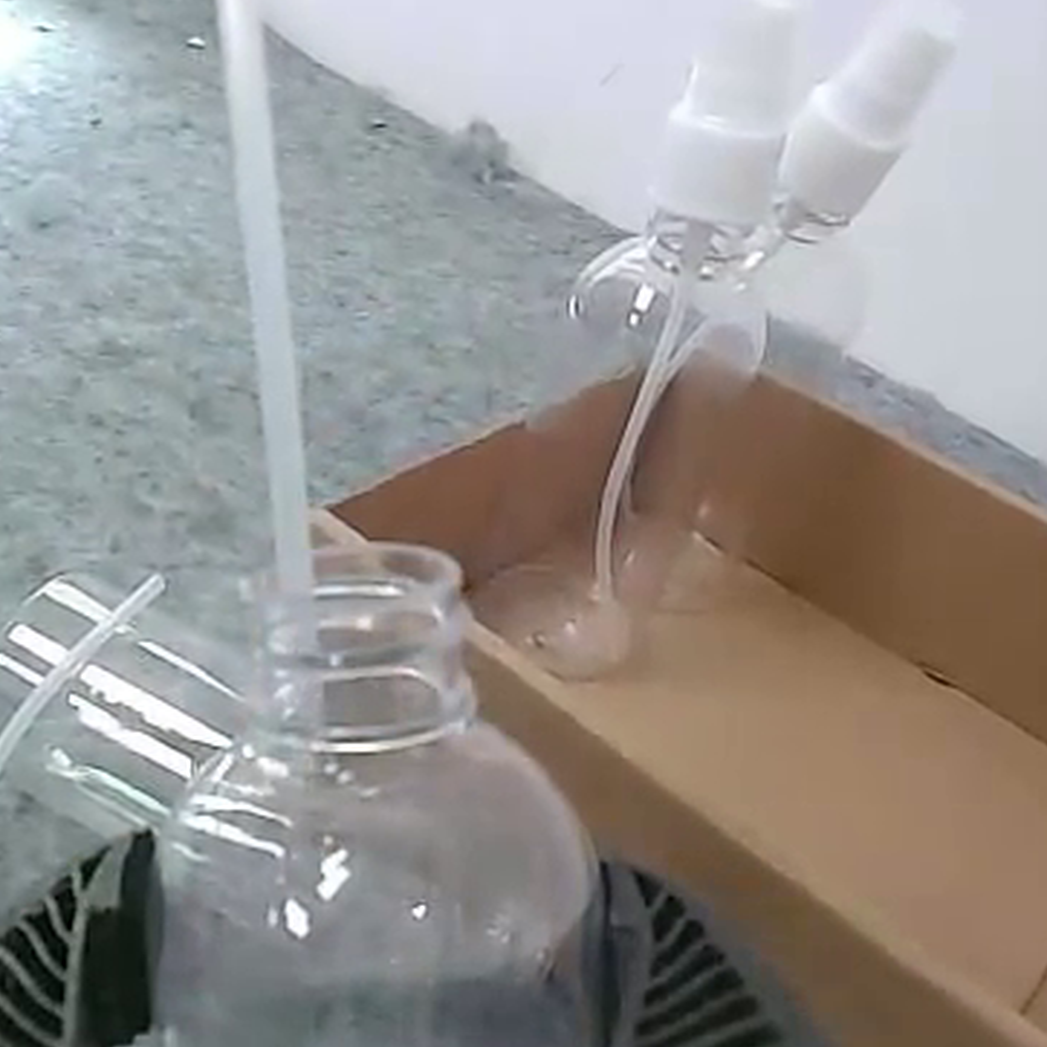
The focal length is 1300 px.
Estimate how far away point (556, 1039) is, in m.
0.120
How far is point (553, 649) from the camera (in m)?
0.313
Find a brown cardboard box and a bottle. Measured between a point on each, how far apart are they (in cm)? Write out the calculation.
Brown cardboard box: pixel (944, 741), depth ≈ 31.5 cm
Bottle: pixel (380, 892), depth ≈ 11.7 cm
Offset in the image plane ≈ 13.7 cm
Depth offset = 31.5 − 11.7 = 19.8 cm
Distance = √(offset in the image plane² + depth offset²) = √(13.7² + 19.8²) = 24.1 cm
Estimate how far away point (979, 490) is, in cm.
30.9
